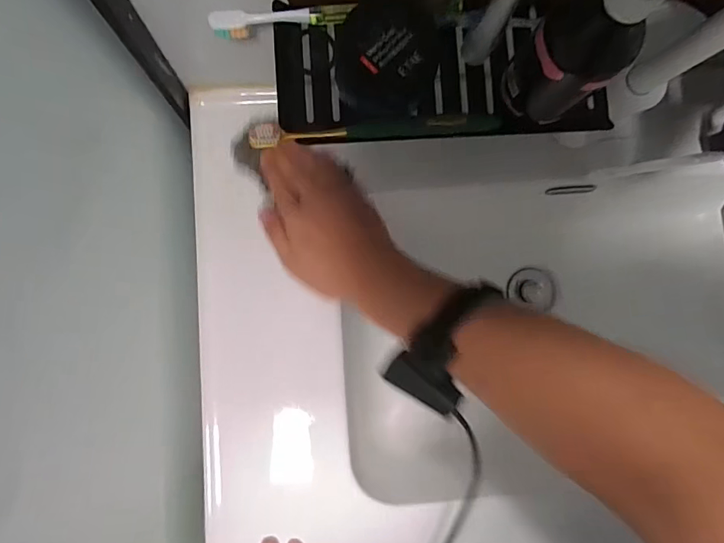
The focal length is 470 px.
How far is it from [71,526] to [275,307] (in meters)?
0.276

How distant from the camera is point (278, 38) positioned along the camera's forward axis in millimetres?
342

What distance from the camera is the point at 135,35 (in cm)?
35.2

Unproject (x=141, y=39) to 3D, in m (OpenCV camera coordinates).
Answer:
(-0.176, -0.184, 0.363)

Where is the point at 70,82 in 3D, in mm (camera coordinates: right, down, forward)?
(-246, -159, 382)

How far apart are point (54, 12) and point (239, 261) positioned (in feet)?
0.818

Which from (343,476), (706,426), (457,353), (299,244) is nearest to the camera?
(706,426)

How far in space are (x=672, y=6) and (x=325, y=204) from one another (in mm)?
333

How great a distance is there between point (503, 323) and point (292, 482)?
0.271 m

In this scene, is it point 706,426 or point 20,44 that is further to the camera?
point 20,44

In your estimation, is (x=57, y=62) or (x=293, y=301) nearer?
(x=57, y=62)

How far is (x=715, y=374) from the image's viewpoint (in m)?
0.567

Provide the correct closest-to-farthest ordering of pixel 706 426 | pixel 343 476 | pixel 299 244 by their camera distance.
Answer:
pixel 706 426 → pixel 299 244 → pixel 343 476

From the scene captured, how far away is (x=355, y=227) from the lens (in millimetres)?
425

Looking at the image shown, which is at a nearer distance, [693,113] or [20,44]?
[20,44]

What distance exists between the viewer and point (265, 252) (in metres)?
0.468

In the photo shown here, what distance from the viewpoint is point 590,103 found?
1.224 feet

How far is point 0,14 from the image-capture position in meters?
0.323

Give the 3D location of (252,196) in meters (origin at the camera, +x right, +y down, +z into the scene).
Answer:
(-0.112, -0.076, 0.471)

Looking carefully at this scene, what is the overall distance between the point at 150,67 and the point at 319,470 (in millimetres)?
401

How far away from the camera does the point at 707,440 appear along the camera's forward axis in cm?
23.7

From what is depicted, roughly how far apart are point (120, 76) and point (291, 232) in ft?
0.680

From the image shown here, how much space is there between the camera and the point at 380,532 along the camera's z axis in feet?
1.467
